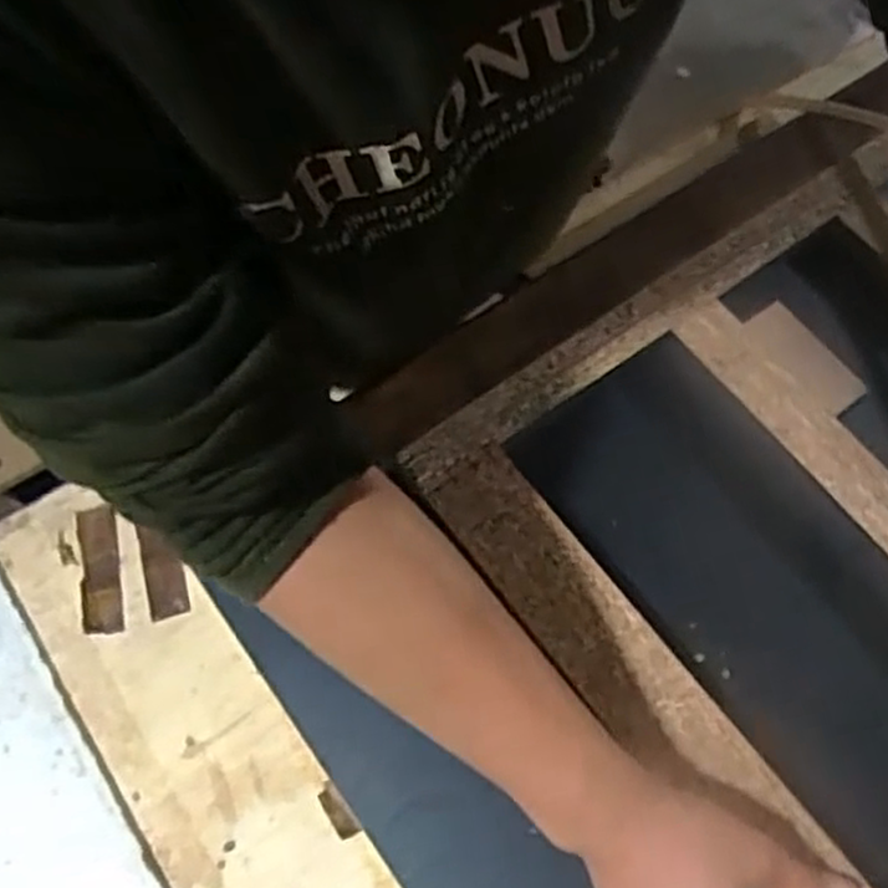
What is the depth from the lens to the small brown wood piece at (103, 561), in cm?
49.1
